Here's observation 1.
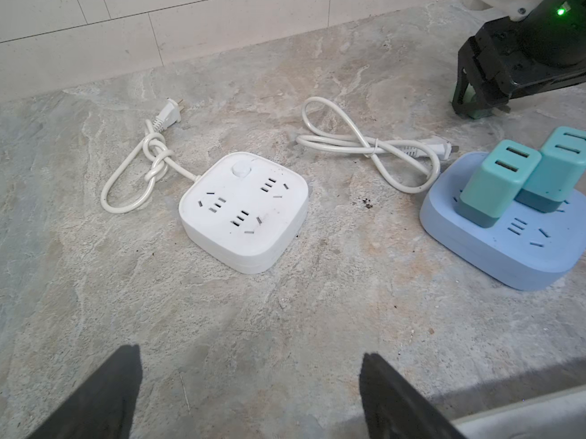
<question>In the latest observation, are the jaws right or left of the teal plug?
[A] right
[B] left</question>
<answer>[B]</answer>
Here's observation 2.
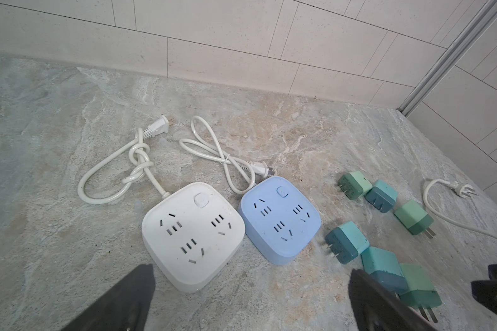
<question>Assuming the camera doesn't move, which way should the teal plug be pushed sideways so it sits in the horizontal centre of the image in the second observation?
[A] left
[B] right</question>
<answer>[A]</answer>
